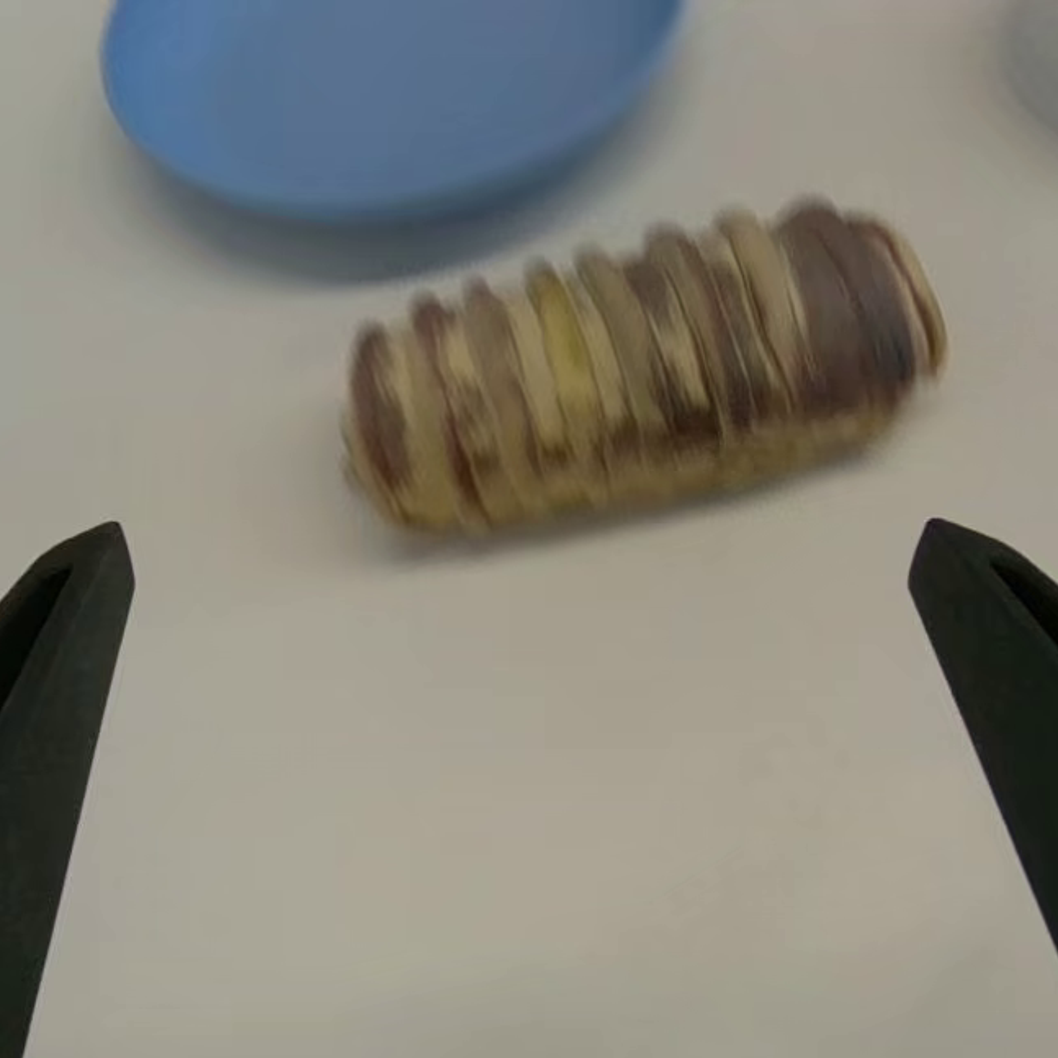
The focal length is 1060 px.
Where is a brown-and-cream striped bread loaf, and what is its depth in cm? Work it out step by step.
Pixel: (643, 362)
Edges: (344, 439), (939, 307)
Apparent span = sqrt((939 - 344)^2 + (439 - 307)^2) = 609 px
Physical span ≈ 14.8 cm
Distance from the camera = focal length * physical span / apparent span = 1060 * 14.8 / 609 = 25.8 cm
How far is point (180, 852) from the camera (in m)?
0.250
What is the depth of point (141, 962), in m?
0.239
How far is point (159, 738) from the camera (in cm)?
26.5
